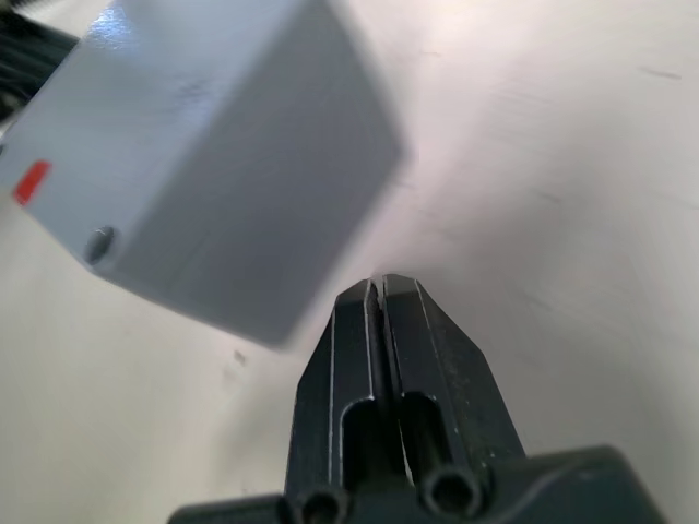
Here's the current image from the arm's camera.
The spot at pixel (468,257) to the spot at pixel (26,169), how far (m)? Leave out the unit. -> 0.097
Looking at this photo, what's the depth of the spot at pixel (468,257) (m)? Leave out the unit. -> 0.104
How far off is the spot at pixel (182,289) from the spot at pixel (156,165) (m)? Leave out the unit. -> 0.021
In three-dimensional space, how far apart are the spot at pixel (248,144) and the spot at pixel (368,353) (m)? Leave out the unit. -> 0.040
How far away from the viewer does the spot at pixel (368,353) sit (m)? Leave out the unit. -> 0.069
